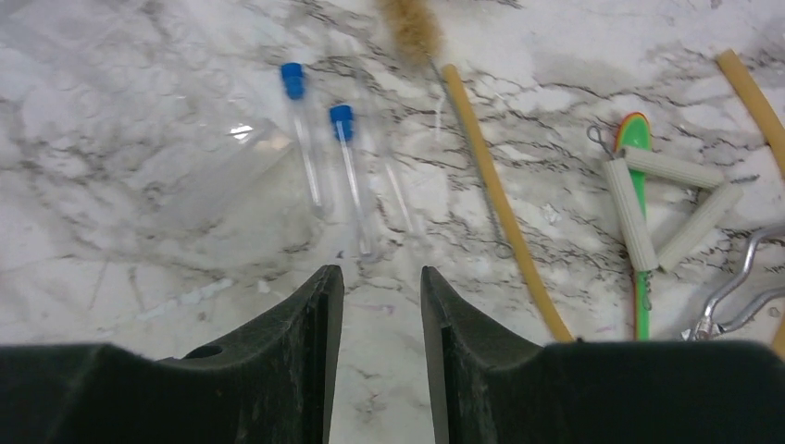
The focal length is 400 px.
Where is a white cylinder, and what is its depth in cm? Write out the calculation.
Position in the image: (704, 219)
Opposite edges: (660, 267), (735, 185)
Size in pixels = sqrt((735 - 660)^2 + (267 - 185)^2) = 111 px
True size ≈ 5.5 cm
Distance = focal length * true size / size in pixels = 400 * 5.5 / 111 = 19.8 cm
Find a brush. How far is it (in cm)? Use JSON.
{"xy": [407, 28], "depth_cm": 20.7}
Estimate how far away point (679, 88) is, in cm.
21.2
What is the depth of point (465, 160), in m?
0.217
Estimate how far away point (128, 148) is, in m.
0.230
